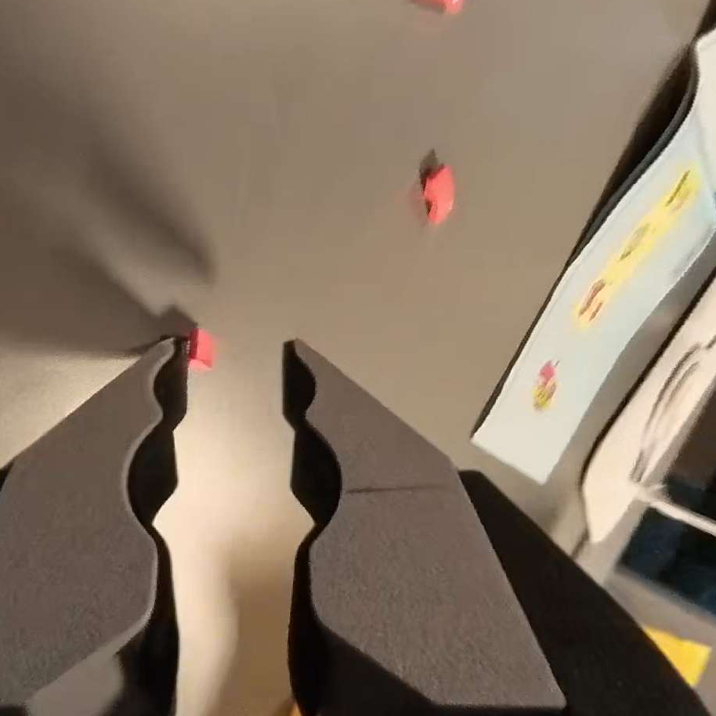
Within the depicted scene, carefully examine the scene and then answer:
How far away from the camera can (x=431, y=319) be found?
0.24 meters

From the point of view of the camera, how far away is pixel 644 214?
0.33 meters

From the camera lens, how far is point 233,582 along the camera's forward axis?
203 mm

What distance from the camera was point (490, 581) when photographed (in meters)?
0.08

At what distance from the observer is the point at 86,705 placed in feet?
0.20

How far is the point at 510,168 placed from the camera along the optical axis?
0.24 metres

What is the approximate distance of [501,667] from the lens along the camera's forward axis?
0.07 metres

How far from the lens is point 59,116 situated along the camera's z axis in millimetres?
111

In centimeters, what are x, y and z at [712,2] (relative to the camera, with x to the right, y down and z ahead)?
(14.2, -14.7, 31.3)

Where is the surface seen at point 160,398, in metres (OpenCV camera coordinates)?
(-0.037, 0.008, 0.111)

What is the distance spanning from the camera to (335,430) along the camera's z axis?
104 millimetres

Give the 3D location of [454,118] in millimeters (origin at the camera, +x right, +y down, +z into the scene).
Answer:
(26, -70, 204)
